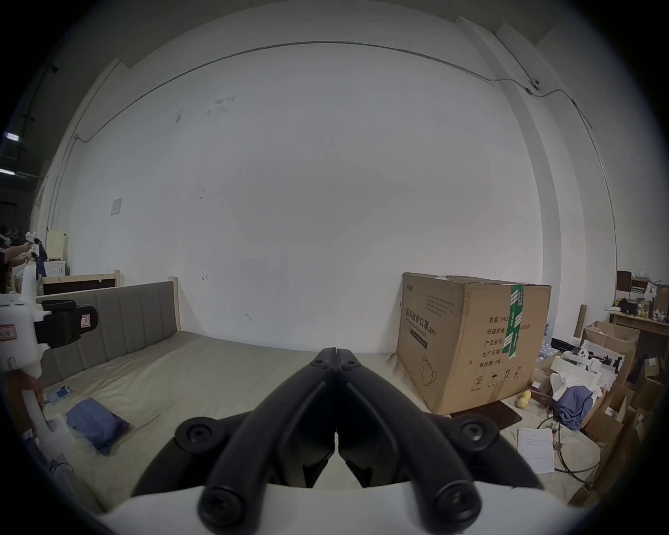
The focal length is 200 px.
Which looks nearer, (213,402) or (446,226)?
(213,402)

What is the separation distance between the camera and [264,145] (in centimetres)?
111.3

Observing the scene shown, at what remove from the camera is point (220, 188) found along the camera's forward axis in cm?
111.9

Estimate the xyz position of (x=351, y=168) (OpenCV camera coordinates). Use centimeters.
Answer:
(10.5, -61.0, 111.6)

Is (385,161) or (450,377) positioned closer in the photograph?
(450,377)

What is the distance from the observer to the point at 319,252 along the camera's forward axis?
3.709 feet

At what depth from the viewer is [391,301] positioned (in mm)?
1137

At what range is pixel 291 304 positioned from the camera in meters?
1.14

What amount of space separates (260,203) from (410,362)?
1.23m

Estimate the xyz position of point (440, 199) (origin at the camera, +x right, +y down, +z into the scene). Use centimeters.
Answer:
(68.1, -44.3, 111.0)

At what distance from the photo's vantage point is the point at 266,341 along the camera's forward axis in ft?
3.73

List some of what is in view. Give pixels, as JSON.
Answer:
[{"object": "folded blue fabric shirt", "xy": [97, 424]}]

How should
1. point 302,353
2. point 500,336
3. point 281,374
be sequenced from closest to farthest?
point 500,336, point 281,374, point 302,353

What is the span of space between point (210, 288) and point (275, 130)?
3.779 feet

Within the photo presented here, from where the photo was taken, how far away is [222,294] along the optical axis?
1.14 meters

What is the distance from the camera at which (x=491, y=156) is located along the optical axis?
3.554ft

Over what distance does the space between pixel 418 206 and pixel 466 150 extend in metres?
0.68

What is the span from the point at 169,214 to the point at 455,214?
2033 millimetres
